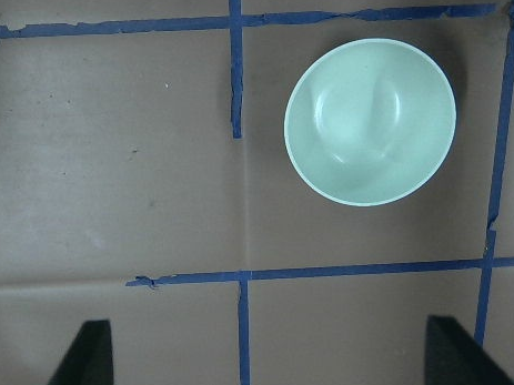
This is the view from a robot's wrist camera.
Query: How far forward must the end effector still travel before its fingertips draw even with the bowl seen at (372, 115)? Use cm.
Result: Roughly 29.9 centimetres
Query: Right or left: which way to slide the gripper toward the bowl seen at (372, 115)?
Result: Right
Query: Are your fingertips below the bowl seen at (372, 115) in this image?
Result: Yes
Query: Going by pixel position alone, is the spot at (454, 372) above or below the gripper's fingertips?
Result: Below
